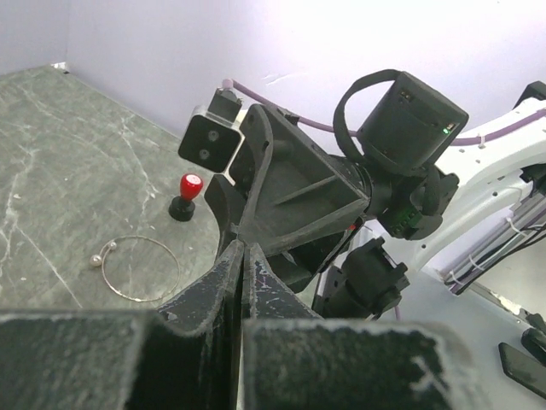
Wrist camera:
- hey which is further back, the spot at pixel (227, 35) or the spot at pixel (58, 166)
- The spot at pixel (227, 35).
- What's the distance to the spot at pixel (18, 208) from the camera position?
- 0.482 metres.
- Check if the spot at pixel (4, 281) is closer to camera than the spot at pixel (455, 268). Answer yes or no.
- Yes.
- Can you estimate how far the spot at pixel (4, 281) is from the spot at pixel (296, 364)?
- 0.489 metres.
